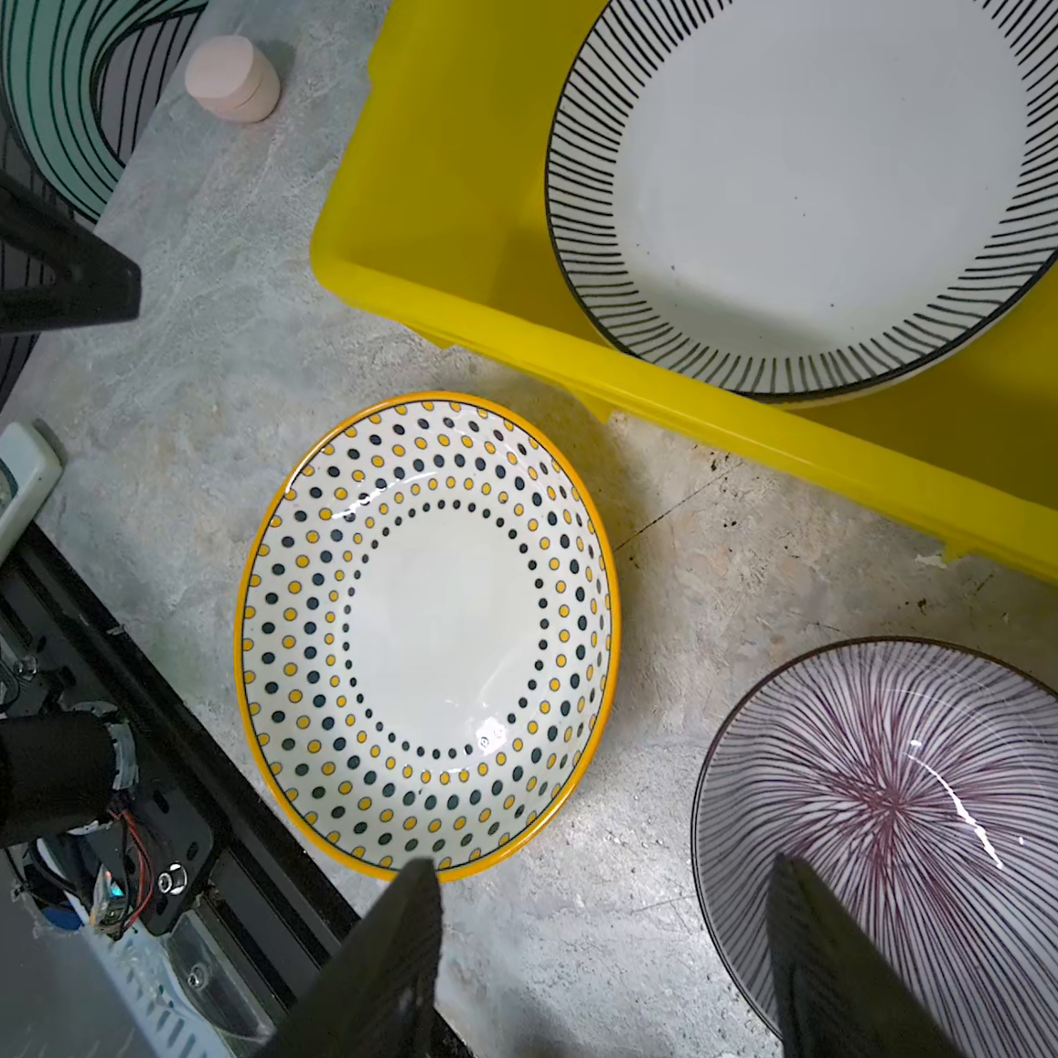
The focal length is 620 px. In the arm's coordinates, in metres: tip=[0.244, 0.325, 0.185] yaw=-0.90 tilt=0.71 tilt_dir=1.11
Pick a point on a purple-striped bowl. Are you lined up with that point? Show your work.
Purple-striped bowl: pixel (934, 826)
Where the gripper would land if it went straight down: (700, 780)
Error right in the image ≈ 0.065 m
Error up in the image ≈ -0.017 m
Image right, in the arm's axes = (cos(yaw), sin(yaw)) = (cos(-0.90), sin(-0.90)) = (0.622, -0.783)
Image up, in the arm's axes = (-sin(yaw), cos(yaw)) = (0.783, 0.622)
Move = error right · image right + error up · image up = 0.065 · (0.622, -0.783) + (-0.017) · (0.783, 0.622) = (0.027, -0.061) m
Target = tip + move = (0.244, 0.325) + (0.027, -0.061) = (0.271, 0.264) m
Length of the move = √(0.027² + (-0.061)²) = 0.067 m
Lined up (within 0.02 m)? 0.067 ≥ 0.02, so no
